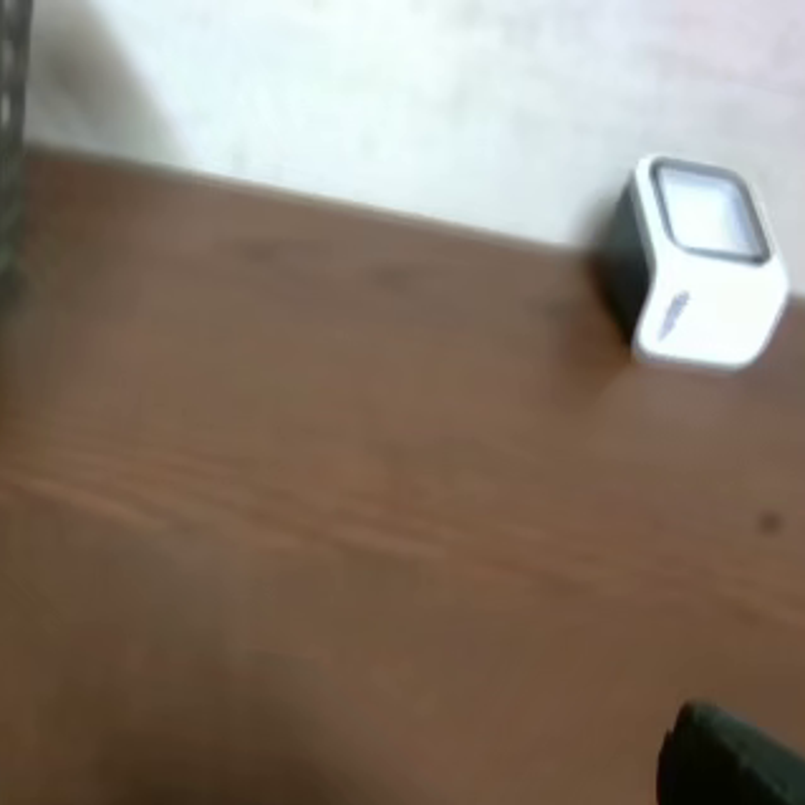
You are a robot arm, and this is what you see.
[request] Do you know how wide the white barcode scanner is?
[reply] The white barcode scanner: about 12.3 centimeters.
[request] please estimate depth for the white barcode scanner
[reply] I'd estimate 48.1 centimeters.
